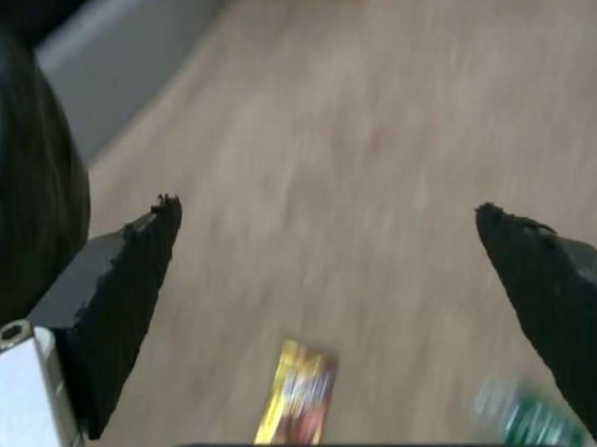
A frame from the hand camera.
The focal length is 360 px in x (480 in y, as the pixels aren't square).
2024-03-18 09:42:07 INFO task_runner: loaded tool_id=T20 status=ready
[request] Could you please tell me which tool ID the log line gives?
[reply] The tool ID in the log line is T20.
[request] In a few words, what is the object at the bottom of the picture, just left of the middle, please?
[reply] A shiny yellow and red packet
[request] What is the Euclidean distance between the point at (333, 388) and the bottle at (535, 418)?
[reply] 20.5 cm
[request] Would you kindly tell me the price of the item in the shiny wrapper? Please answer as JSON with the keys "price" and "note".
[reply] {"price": null, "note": "The price can't be told from the photo."}
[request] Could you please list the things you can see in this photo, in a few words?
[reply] Black gripper fingers, a shiny wrapped packet, a green and clear object, a brownish surface
